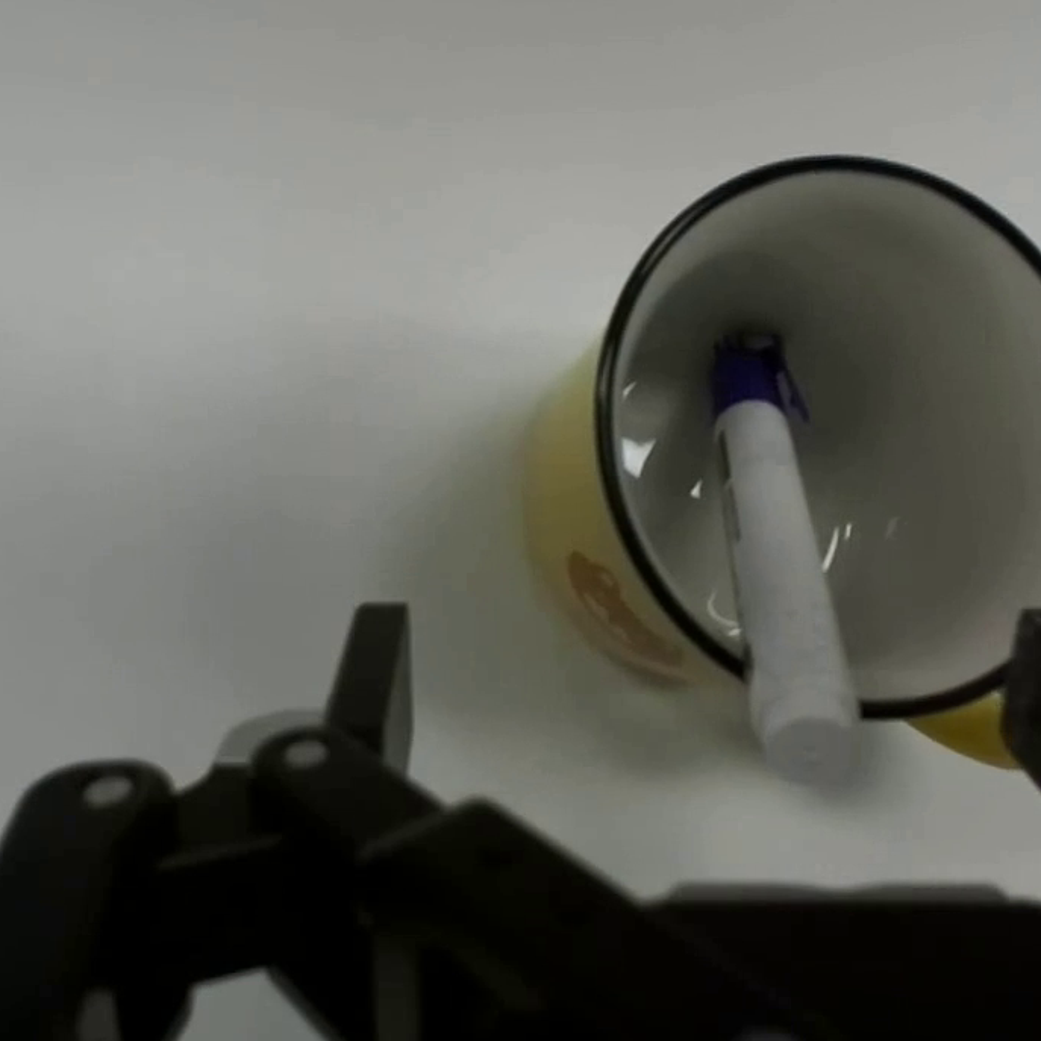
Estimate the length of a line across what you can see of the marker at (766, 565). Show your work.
Physical size ≈ 1.3 cm
Endpoints: (733, 570), (819, 559)
Size in pixels = √((819 − 733)² + (570 − 559)²) = 87 px
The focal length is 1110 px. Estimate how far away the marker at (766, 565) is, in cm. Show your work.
Depth = focal length × physical size / size in pixels = 1110 × 1.3 / 87 = 16.6 cm
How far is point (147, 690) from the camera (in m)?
0.236
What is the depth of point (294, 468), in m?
0.248
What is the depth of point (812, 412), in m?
0.250
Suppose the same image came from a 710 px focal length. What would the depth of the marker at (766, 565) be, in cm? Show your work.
Depth = focal length × physical size / size in pixels = 710 × 1.3 / 87 = 10.6 cm
